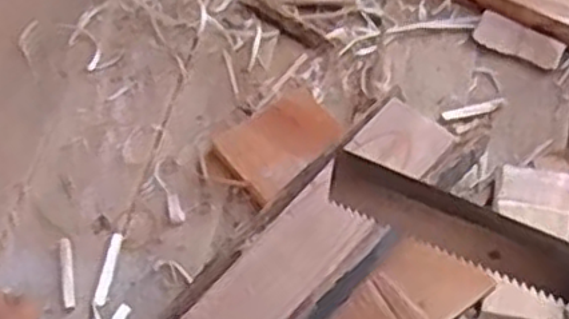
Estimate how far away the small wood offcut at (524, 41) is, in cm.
75.3
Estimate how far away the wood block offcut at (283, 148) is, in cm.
70.1
